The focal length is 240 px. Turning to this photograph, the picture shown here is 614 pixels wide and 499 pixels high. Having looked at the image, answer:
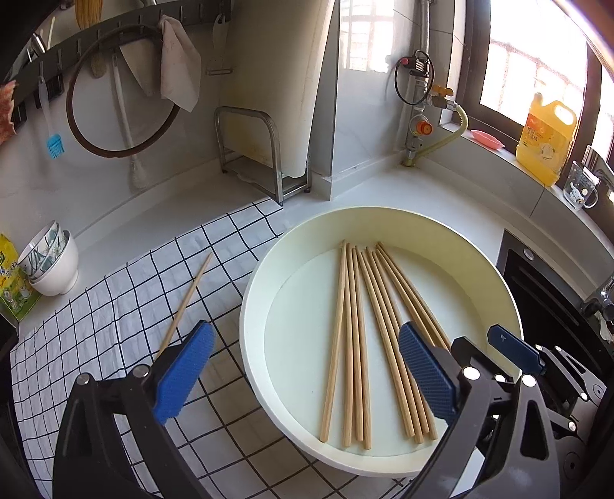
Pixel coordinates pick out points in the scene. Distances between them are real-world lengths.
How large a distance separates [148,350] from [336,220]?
0.28m

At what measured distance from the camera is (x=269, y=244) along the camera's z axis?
348mm

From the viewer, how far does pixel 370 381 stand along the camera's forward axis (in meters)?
0.19

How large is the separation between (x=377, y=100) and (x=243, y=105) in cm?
25.8

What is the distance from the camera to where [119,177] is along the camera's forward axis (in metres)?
0.34

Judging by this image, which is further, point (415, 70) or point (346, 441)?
point (415, 70)

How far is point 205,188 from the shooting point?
1.533 ft

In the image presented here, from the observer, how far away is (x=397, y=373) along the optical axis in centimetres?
19.3

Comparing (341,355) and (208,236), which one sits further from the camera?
(208,236)

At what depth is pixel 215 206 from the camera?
16.48 inches

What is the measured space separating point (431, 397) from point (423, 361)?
1.6cm

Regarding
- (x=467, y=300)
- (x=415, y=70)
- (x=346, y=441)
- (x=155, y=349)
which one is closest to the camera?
(x=346, y=441)

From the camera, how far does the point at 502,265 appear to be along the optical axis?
32.9 cm

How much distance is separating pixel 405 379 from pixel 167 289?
1.034 feet

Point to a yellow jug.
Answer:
[545,142]

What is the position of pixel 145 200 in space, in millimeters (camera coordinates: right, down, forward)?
(-347, -123, 409)

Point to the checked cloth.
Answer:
(96, 319)

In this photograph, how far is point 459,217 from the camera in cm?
41.8

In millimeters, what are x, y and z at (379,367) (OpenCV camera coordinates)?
(71, 107, 203)

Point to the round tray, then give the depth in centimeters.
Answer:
(384, 219), 29.2 centimeters

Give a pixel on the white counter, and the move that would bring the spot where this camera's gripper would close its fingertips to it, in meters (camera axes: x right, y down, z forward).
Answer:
(441,192), offset (0.326, -0.191, 0.352)
